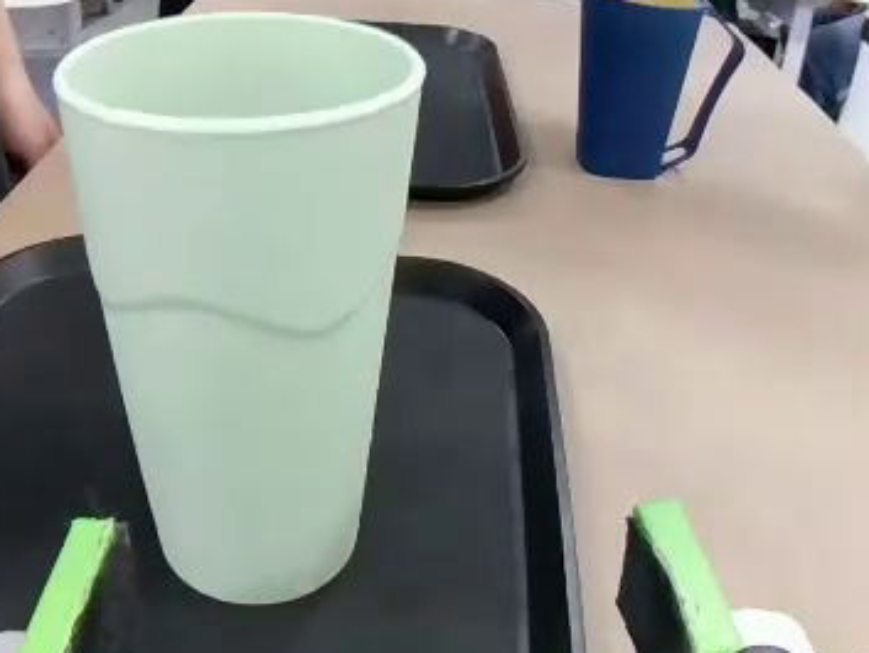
<question>How wide does the tumbler @ (242, 296) measure? I need it in centimeters. Return JSON.</question>
<answer>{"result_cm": 7.2}</answer>
<question>Which of these is closer to the viewer: the mug @ (651, 75) or the tumbler @ (242, 296)? Return JSON.</question>
<answer>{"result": "tumbler"}</answer>
